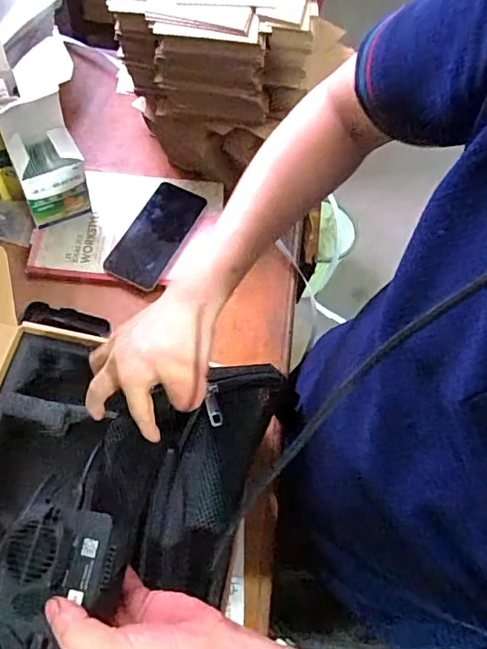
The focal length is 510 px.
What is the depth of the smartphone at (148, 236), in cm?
68.8
